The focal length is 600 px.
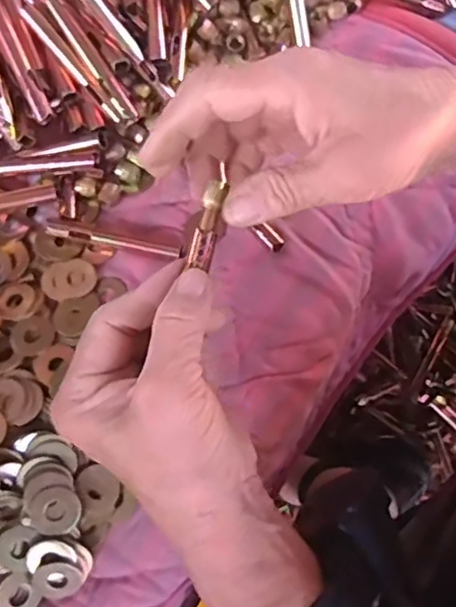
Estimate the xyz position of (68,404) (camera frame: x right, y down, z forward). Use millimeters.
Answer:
(-65, 41, 260)

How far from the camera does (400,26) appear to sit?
0.382 meters

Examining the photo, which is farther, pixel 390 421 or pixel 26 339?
pixel 390 421

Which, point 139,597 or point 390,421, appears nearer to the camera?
point 139,597

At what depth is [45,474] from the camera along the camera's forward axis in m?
0.333

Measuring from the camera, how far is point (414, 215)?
1.244 ft

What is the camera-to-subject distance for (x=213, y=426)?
24.6cm

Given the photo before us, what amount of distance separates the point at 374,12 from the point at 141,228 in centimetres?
21.2

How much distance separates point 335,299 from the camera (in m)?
0.358

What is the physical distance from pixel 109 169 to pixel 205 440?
0.219 meters

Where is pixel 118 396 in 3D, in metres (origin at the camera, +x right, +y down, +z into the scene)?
(-0.044, 0.038, 0.257)

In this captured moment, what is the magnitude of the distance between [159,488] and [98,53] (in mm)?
257

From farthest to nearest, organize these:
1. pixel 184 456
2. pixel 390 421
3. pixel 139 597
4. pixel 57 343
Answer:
pixel 390 421 → pixel 57 343 → pixel 139 597 → pixel 184 456

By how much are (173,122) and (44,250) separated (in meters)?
0.165

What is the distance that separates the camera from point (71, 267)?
380 millimetres

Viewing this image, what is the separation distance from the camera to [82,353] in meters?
0.264

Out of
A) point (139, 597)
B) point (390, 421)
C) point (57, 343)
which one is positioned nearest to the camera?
point (139, 597)

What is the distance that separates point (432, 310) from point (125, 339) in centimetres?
54.7

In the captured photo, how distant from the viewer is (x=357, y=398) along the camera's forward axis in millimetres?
721

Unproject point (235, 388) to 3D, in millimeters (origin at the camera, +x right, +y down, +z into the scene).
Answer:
(5, 49, 351)

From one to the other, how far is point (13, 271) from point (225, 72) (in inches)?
8.04

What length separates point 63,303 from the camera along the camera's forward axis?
1.224 feet

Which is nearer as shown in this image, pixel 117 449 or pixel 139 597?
pixel 117 449
